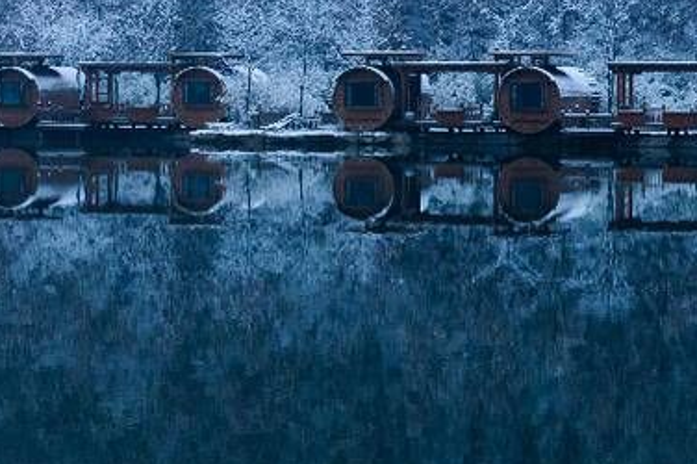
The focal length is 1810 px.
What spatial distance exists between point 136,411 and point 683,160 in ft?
123

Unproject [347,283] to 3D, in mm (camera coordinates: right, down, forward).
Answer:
(-7, 712, 25510)

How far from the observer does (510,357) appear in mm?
19837

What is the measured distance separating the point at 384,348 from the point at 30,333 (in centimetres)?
452

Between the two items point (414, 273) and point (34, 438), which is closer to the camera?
point (34, 438)

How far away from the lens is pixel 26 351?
21.0 m

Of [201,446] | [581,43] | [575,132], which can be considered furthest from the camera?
[581,43]

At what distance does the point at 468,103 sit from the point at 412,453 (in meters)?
50.9

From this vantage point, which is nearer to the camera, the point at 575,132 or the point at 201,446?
the point at 201,446

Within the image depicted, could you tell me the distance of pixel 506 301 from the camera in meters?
23.6

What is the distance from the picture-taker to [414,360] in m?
19.7

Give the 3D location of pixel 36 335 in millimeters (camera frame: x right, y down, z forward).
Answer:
(-3693, 1210, 22066)

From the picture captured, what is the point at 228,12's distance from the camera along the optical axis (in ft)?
264

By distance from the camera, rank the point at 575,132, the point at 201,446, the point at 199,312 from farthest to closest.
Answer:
the point at 575,132 → the point at 199,312 → the point at 201,446

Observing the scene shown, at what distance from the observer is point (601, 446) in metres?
16.0

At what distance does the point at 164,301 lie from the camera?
80.1ft

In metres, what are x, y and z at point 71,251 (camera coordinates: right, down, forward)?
(-4.48, 0.30, 30.03)

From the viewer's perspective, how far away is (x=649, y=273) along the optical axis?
2617cm

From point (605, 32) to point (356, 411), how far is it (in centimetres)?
5883

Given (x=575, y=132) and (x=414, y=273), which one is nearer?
(x=414, y=273)

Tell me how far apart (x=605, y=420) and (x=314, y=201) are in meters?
22.4

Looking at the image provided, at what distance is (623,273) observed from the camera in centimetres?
2622

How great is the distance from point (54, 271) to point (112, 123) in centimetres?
3640
